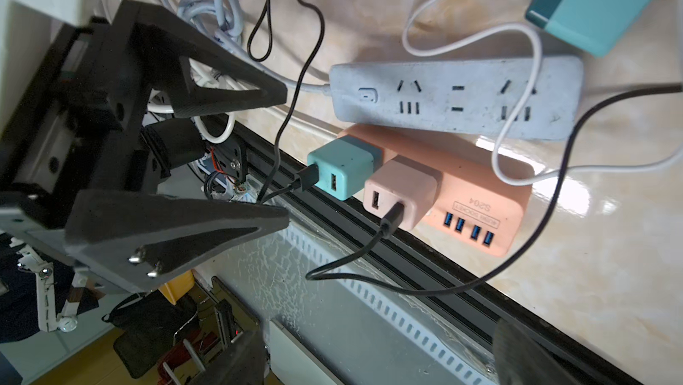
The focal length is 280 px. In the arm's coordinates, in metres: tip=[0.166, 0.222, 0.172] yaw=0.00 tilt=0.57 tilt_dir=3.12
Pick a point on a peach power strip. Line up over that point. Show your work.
Peach power strip: at (477, 210)
Where the gripper would land: (486, 186)
Error right in the picture ≈ -0.003 m
Error up in the picture ≈ -0.018 m
Picture right, in the arm's axes = (cos(yaw), sin(yaw)) = (cos(0.00), sin(0.00)) = (1.000, 0.000)
Picture up, in the arm's axes = (-sin(yaw), cos(yaw)) = (0.000, 1.000)
Move = error right × picture right + error up × picture up = -0.003 × (1.000, 0.000) + (-0.018) × (0.000, 1.000) = (-0.003, -0.018) m
Target = tip + move = (0.166, 0.222) + (-0.003, -0.018) = (0.163, 0.204) m
Distance to move = √((-0.003)² + (-0.018)²) = 0.018 m
Already lined up (within 0.02 m)? 0.018 < 0.02, so yes
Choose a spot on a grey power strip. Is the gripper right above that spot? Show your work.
Grey power strip: at (461, 97)
Where the gripper would land: (486, 186)
Error right in the picture ≈ -0.025 m
Error up in the picture ≈ 0.054 m
Picture right, in the arm's axes = (cos(yaw), sin(yaw)) = (cos(0.00), sin(0.00)) = (1.000, 0.000)
Picture up, in the arm's axes = (-sin(yaw), cos(yaw)) = (0.000, 1.000)
Move = error right × picture right + error up × picture up = -0.025 × (1.000, 0.000) + 0.054 × (0.000, 1.000) = (-0.025, 0.054) m
Target = tip + move = (0.166, 0.222) + (-0.025, 0.054) = (0.141, 0.276) m
Distance to move = √((-0.025)² + 0.054²) = 0.060 m
Lined up (within 0.02 m)? 0.060 ≥ 0.02, so no
